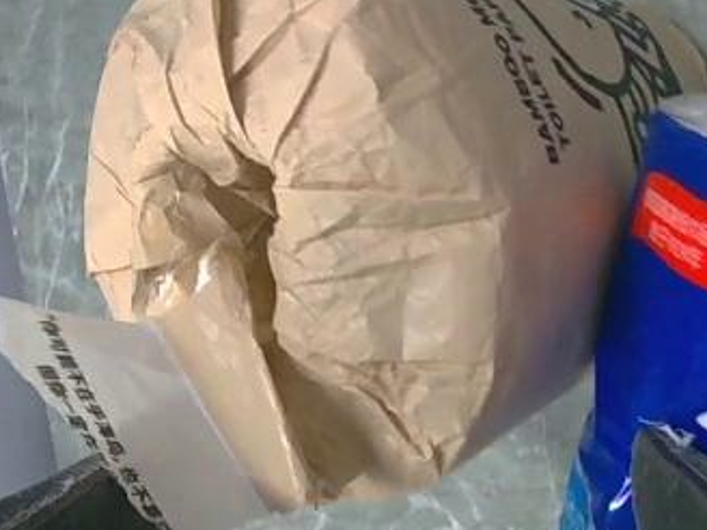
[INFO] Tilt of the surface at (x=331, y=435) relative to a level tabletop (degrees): 57 degrees
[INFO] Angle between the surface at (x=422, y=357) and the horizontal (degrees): 26 degrees
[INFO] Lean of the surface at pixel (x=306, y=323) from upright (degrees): 78 degrees
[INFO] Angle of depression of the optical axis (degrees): 48 degrees
